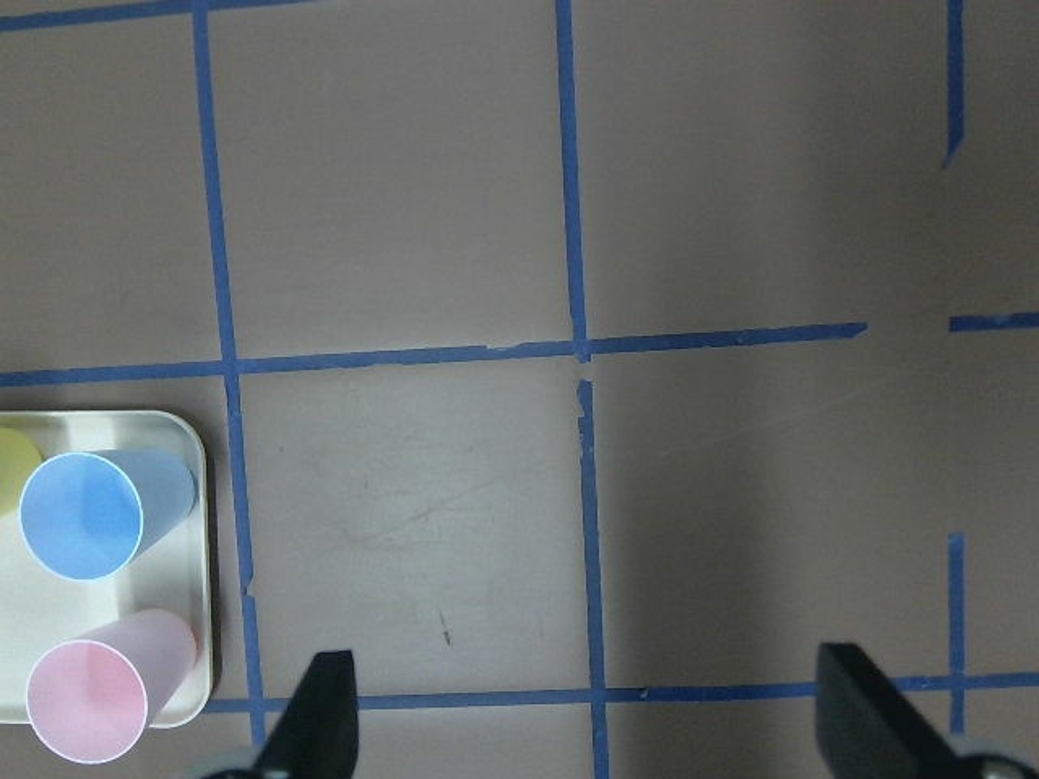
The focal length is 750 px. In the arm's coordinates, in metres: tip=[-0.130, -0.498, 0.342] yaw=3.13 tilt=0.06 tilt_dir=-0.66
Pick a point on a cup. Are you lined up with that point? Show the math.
Cup: at (94, 507)
Going straight down, the gripper lands at: (567, 441)
Error right in the picture ≈ -0.303 m
Error up in the picture ≈ -0.037 m
Picture right, in the arm's axes = (cos(yaw), sin(yaw)) = (cos(3.13), sin(3.13)) = (-1.000, 0.012)
Picture up, in the arm's axes = (-sin(yaw), cos(yaw)) = (-0.012, -1.000)
Move = error right × picture right + error up × picture up = -0.303 × (-1.000, 0.012) + (-0.037) × (-0.012, -1.000) = (0.303, 0.033) m
Goal = tip + move = (-0.130, -0.498) + (0.303, 0.033) = (0.173, -0.465) m
Distance to move = √(0.303² + 0.033²) = 0.305 m
Lined up (within 0.02 m)? 0.305 ≥ 0.02, so no
